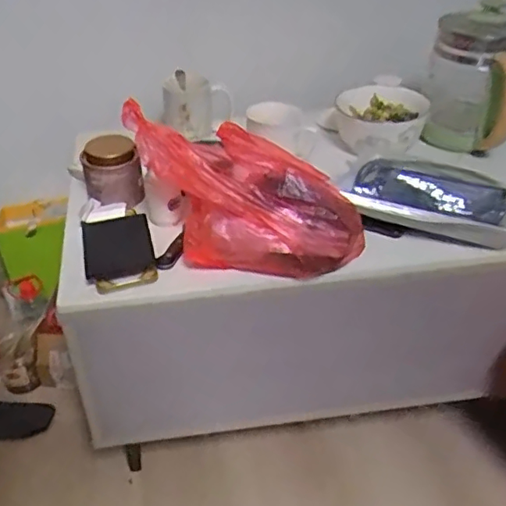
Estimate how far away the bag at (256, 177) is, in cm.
73.4
